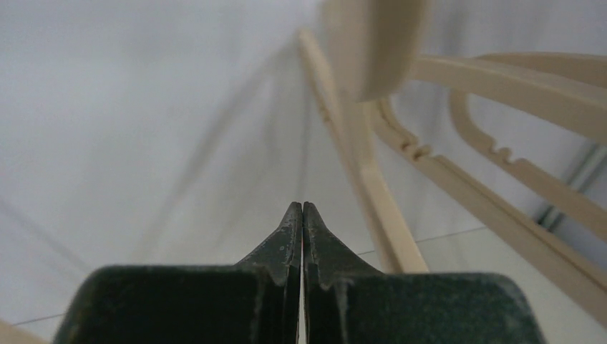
| more distant: the spot at (256,162) or the spot at (514,278) | The spot at (514,278) |
| front-most of the spot at (243,204), the spot at (455,259) | The spot at (243,204) |
| camera-to-spot at (469,238) distance | 58.1 centimeters |
